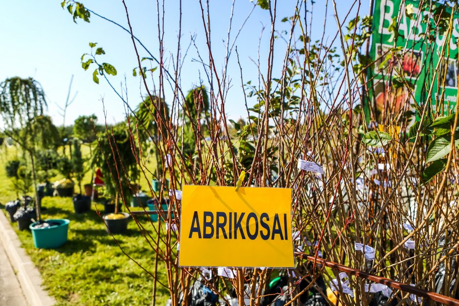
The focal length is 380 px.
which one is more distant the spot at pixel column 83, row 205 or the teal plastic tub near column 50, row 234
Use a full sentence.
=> Checking the spot at pixel column 83, row 205 against the teal plastic tub near column 50, row 234, the farther from the camera turns out to be the spot at pixel column 83, row 205.
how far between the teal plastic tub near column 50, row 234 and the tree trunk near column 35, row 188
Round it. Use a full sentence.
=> A string stretched from the teal plastic tub near column 50, row 234 to the tree trunk near column 35, row 188 would measure 0.7 metres.
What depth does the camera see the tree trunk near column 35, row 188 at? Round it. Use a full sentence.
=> Looking through the camera, the tree trunk near column 35, row 188 is about 5.0 metres away.
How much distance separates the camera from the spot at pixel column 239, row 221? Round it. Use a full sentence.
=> From the viewpoint of this photo, the spot at pixel column 239, row 221 is 1.9 metres away.
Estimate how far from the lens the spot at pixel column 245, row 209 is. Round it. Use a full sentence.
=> The distance between the lens and the spot at pixel column 245, row 209 is 1.9 metres.
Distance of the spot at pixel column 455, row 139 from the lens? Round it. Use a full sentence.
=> The distance between the lens and the spot at pixel column 455, row 139 is 1.7 metres.
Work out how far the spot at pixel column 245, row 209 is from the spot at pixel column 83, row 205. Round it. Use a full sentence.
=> In the real scene, the spot at pixel column 245, row 209 and the spot at pixel column 83, row 205 are separated by 5.2 metres, point to point.
